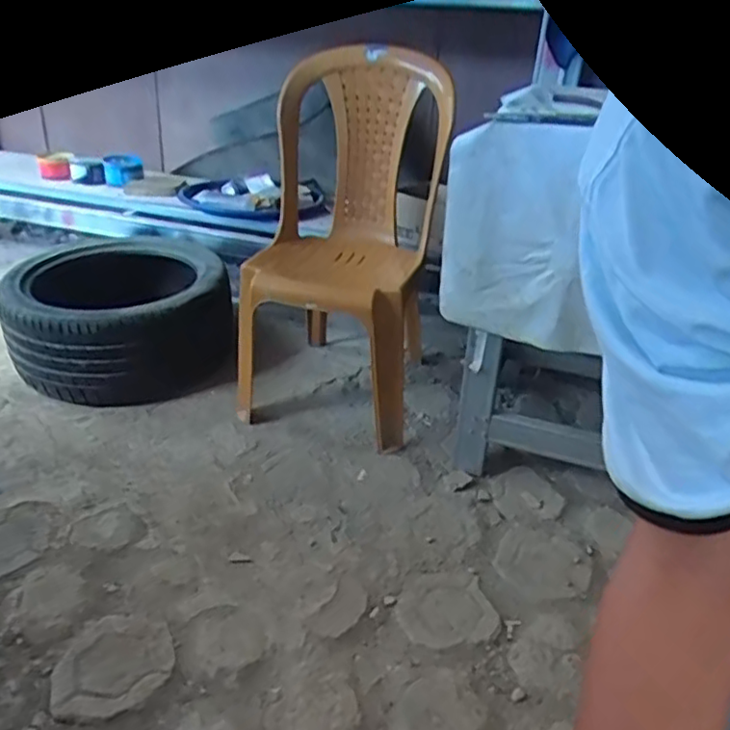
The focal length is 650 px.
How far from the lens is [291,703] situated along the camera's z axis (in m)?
1.046

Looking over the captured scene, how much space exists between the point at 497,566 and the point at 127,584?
0.721 meters

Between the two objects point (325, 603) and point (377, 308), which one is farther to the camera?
point (377, 308)

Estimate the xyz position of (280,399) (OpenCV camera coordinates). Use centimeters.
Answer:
(-23.9, 9.7, 184.9)

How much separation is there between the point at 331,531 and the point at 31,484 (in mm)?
728

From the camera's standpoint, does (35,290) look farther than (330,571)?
Yes

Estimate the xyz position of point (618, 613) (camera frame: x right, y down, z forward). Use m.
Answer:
(0.152, 0.149, 0.389)

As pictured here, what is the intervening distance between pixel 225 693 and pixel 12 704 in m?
0.332

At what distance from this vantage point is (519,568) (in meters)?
1.308

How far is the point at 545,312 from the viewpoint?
127.9 centimetres

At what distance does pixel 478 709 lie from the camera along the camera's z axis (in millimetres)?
1035

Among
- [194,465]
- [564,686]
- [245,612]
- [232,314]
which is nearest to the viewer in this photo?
[564,686]

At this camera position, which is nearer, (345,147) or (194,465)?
(194,465)

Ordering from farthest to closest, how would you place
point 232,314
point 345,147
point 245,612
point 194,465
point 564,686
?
point 232,314 > point 345,147 > point 194,465 > point 245,612 > point 564,686

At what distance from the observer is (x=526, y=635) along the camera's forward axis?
1158 mm

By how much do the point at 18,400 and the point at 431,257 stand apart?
3.968ft

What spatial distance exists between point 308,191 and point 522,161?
47.67 inches

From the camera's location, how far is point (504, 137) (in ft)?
3.893

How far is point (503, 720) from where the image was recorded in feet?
3.391

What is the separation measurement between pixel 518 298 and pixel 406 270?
0.514 m

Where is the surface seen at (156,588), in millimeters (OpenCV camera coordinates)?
(-391, 420, 1221)

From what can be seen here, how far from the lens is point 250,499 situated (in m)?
1.465

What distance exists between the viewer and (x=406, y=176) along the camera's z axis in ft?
7.009
